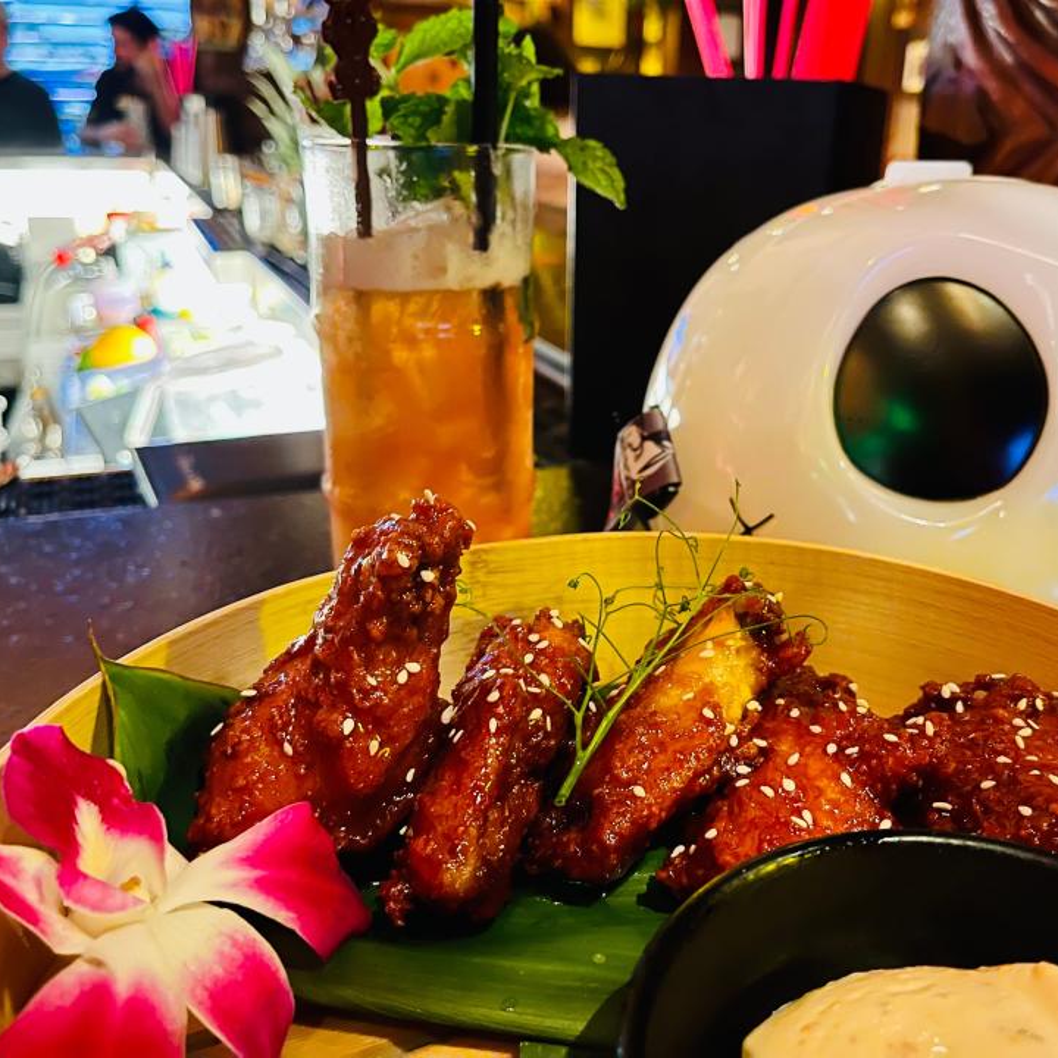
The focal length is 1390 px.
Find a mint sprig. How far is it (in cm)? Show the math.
Location: (457, 100)
Opposite edges: (372, 56), (625, 180)
Span in the image = √((625 − 372)² + (180 − 56)²) = 282 px
Real span ≈ 8.2 cm
Depth = focal length × real span / span in the image = 1390 × 8.2 / 282 = 40.4 cm
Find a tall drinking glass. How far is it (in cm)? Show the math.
Location: (423, 332)
Opposite edges: (412, 147), (479, 538)
Span in the image = √((479 − 412)² + (538 − 147)²) = 397 px
Real span ≈ 11.6 cm
Depth = focal length × real span / span in the image = 1390 × 11.6 / 397 = 40.6 cm
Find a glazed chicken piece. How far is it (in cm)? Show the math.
Location: (346, 694)
Opposite edges: (207, 847), (457, 512)
Span in the image = √((457 − 207)² + (847 − 512)²) = 418 px
Real span ≈ 8.5 cm
Depth = focal length × real span / span in the image = 1390 × 8.5 / 418 = 28.3 cm
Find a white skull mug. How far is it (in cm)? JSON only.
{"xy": [967, 393], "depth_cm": 34.2}
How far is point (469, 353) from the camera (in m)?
0.410
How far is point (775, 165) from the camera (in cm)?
49.4
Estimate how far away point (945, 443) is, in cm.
34.3
